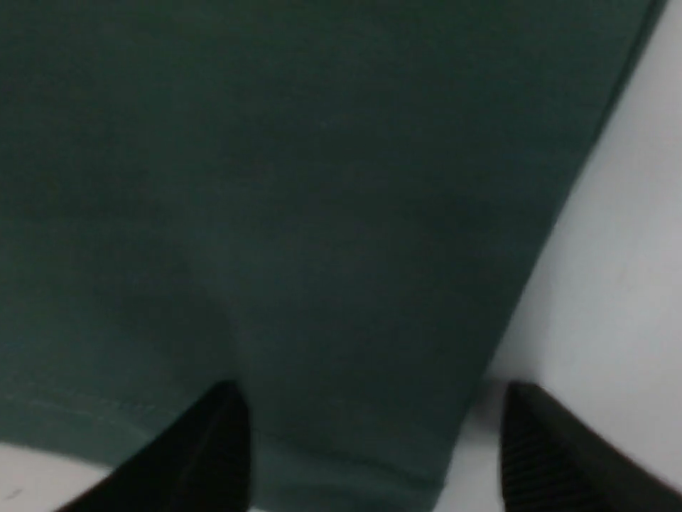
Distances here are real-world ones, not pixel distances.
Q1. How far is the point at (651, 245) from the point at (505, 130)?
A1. It comes to 1.1 inches.

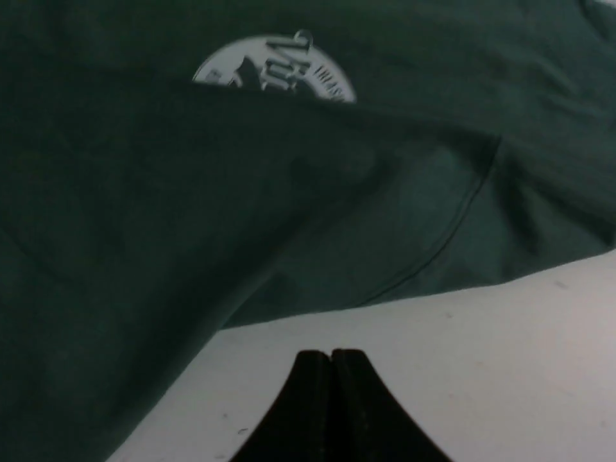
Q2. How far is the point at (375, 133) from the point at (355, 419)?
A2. It comes to 7.8 inches.

